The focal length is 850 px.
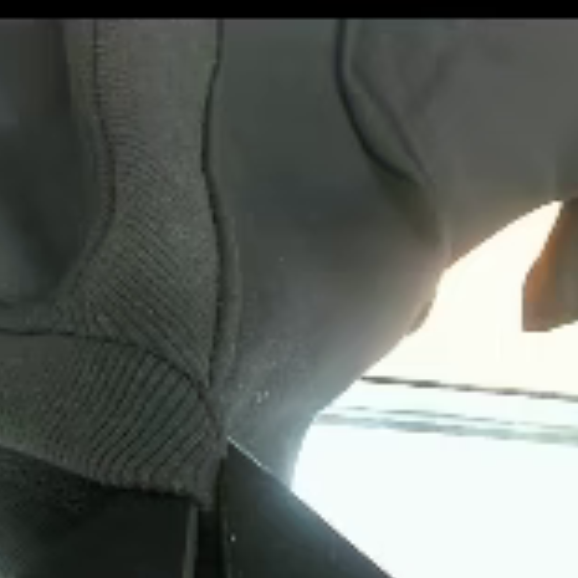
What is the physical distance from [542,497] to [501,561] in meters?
0.044

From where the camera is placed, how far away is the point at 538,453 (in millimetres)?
461

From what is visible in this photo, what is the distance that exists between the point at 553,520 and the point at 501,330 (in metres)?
0.118

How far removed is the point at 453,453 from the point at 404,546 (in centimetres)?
6.2

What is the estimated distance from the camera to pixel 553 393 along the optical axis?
45.1 cm

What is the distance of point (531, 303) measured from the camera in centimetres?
40.7

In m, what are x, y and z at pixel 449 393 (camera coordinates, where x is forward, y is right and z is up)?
(0.450, 0.083, -0.054)

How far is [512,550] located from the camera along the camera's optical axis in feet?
1.567

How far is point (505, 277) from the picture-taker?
425 millimetres

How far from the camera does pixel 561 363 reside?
1.456 feet

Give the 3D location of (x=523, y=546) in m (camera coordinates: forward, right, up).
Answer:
(0.477, 0.130, -0.143)

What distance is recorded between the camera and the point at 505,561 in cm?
47.9

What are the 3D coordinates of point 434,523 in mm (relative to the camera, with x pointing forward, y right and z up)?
(472, 80, -130)

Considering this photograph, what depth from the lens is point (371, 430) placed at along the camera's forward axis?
45.6 cm

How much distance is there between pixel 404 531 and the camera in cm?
47.2

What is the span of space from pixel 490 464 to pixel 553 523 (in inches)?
2.04
